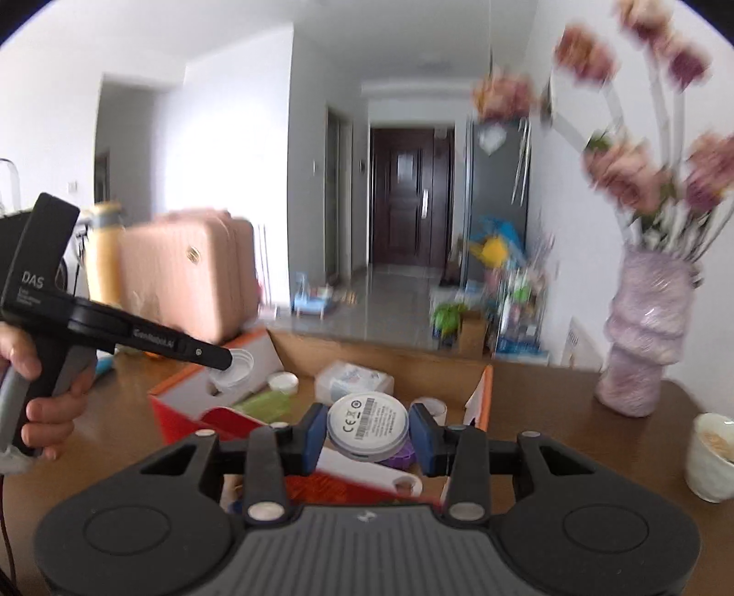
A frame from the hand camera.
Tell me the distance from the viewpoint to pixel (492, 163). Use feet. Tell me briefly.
8.3 feet from the camera.

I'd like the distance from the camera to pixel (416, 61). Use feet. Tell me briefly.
Roughly 9.5 feet.

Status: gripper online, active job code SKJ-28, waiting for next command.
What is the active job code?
It is SKJ-28.

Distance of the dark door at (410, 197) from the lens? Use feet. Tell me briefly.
14.6 feet.

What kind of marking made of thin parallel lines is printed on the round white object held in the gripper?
Barcode

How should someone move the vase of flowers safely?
Hold the vase firmly with both hands and keep it upright so the tall flowers don't tip it over.

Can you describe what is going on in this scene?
A black gripper is holding a round white object above a brown table, with an open box of small items behind it. A hand on the left holds another black device, and a vase of pink flowers stands on the right. Beyond the table is a room with white walls, a pink case and a dark door at the far end.

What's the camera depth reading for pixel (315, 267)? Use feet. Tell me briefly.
11.4 feet, roughly.

